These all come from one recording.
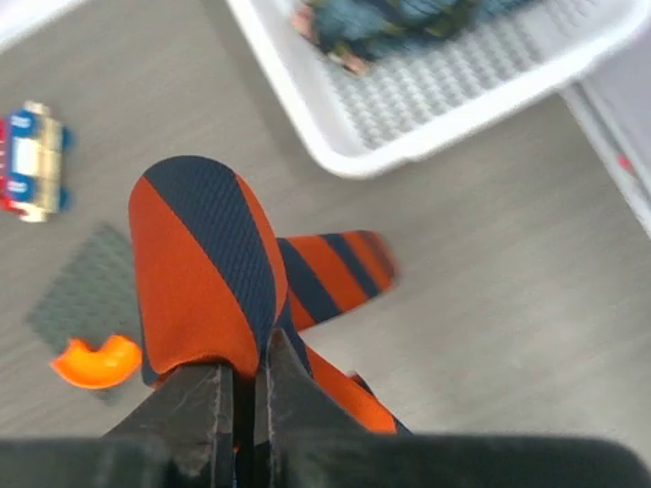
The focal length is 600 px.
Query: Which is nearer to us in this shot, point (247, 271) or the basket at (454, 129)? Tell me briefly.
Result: Point (247, 271), it seems.
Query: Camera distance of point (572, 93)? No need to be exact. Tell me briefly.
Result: Depth: 54 cm.
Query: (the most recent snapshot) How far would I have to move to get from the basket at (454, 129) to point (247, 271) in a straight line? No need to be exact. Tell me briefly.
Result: It comes to 35 cm.
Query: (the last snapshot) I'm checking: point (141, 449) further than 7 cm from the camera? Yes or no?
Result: no
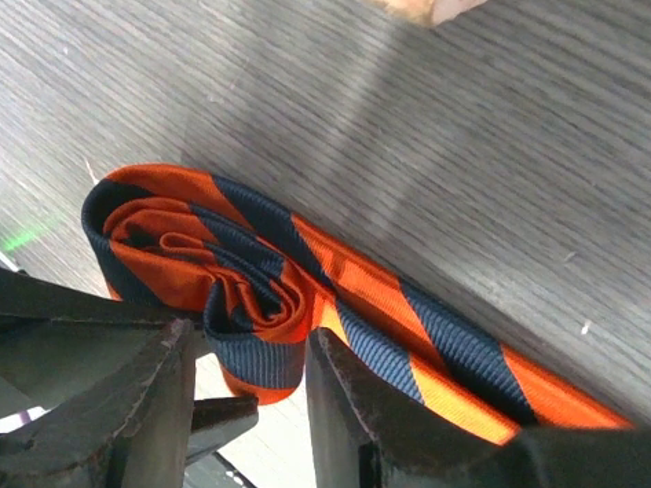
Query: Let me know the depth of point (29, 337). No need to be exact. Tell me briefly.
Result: 13 cm from the camera.
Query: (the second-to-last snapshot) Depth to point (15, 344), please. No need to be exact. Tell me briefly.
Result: The camera is 57 cm from point (15, 344).
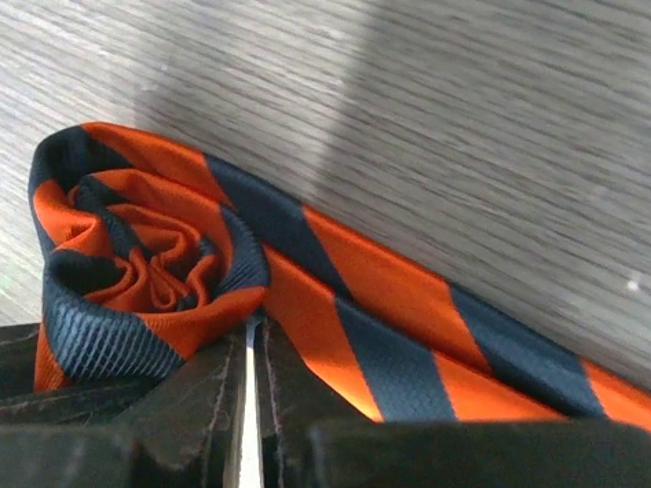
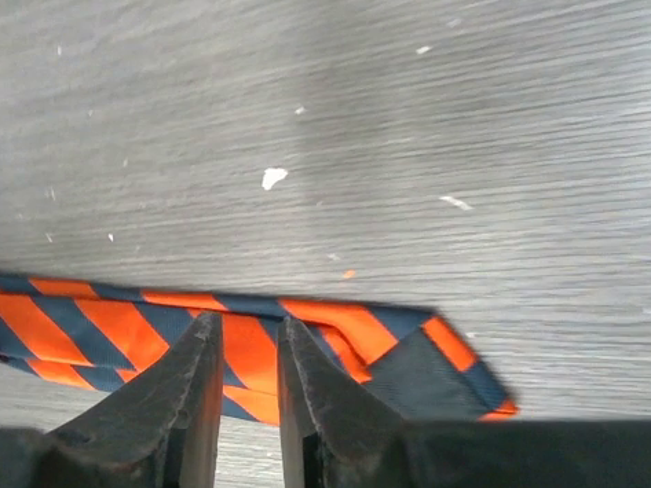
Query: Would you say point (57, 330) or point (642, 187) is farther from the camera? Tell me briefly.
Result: Point (57, 330) is deeper.
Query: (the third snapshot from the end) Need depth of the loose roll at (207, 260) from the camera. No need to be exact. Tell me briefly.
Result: About 17 cm.
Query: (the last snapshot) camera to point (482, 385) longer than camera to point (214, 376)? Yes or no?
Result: yes
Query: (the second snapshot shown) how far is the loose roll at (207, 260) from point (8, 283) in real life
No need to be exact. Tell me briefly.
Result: roughly 5 cm
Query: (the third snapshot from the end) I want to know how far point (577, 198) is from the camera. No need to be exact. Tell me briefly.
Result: 12 cm, roughly.
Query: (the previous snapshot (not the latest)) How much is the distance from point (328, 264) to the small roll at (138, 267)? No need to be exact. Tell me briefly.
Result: They're about 4 cm apart.
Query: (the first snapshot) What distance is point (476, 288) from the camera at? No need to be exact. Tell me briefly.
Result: Point (476, 288) sits about 53 cm away.
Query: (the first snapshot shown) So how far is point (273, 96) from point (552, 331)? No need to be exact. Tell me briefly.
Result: About 33 cm, straight-line.
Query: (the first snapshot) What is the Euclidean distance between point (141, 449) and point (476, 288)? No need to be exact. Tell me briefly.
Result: I get 51 cm.
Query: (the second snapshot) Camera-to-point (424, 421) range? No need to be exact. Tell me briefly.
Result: 8 cm from the camera.
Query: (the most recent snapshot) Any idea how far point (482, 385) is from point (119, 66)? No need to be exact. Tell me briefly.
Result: ~18 cm
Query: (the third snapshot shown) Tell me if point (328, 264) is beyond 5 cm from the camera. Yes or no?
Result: yes
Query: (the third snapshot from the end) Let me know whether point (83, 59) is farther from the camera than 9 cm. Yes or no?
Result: yes
